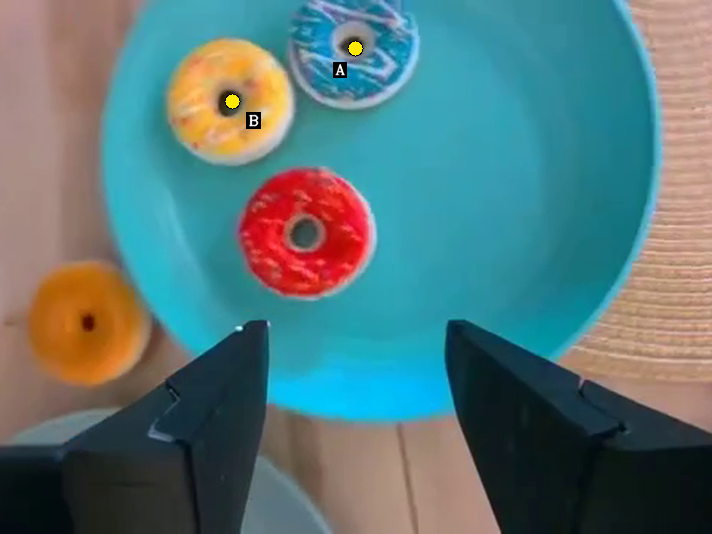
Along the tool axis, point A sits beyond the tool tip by 107mm.
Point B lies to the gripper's left.
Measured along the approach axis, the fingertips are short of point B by 101mm.
